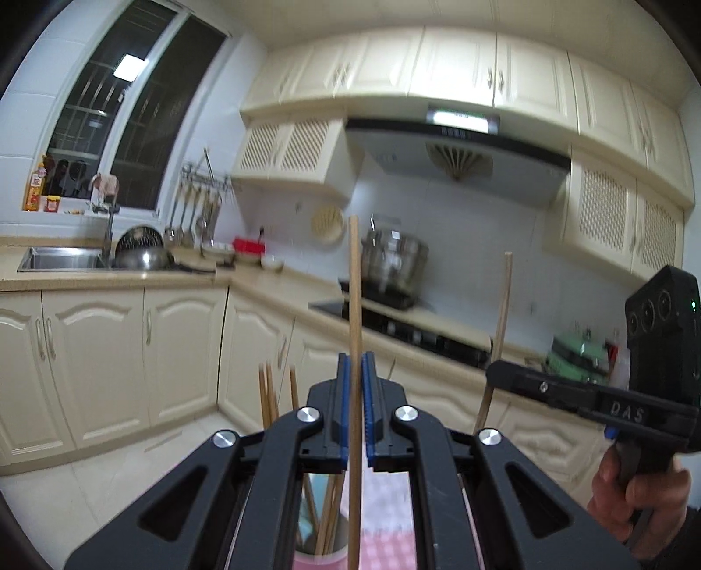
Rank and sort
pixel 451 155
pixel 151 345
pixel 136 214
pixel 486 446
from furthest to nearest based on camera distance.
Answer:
pixel 136 214
pixel 451 155
pixel 151 345
pixel 486 446

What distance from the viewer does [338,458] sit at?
2.60 inches

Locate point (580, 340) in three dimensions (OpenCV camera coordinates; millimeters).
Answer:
(894, 183, 768)

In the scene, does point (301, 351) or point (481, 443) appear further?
point (301, 351)

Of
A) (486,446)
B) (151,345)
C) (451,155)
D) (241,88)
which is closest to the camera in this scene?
(486,446)

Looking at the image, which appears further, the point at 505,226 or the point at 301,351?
the point at 505,226

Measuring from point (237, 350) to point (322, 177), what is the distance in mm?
920

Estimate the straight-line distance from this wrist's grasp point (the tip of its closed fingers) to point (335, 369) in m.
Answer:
0.841

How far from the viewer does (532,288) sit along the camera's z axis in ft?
3.680

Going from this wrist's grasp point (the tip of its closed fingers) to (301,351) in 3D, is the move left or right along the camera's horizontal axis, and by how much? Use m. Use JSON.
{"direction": "left", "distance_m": 0.196}

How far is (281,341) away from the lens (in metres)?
1.030

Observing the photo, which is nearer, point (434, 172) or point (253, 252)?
point (434, 172)

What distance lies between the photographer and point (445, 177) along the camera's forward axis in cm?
123.4

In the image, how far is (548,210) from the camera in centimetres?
101.5

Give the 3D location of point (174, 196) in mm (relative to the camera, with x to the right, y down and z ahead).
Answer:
(-1035, -561, 1235)

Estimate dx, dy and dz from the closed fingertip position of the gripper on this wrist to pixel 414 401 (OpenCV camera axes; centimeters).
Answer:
(19.8, 31.5, 68.1)

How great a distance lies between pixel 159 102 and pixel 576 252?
2230mm

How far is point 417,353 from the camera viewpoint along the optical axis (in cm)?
83.6

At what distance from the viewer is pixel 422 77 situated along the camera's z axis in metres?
0.871

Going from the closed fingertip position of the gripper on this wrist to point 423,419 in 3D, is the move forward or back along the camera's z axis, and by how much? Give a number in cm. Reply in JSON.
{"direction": "back", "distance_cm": 5.4}

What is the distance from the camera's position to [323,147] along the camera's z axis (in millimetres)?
1219

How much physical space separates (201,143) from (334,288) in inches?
48.44

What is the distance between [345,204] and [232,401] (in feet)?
4.146

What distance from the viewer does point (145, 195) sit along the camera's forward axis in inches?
44.54

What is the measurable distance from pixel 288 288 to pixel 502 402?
104.3cm

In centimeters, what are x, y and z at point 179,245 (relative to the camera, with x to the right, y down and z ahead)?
(-104.2, -28.6, 136.2)

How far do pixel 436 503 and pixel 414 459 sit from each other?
19mm
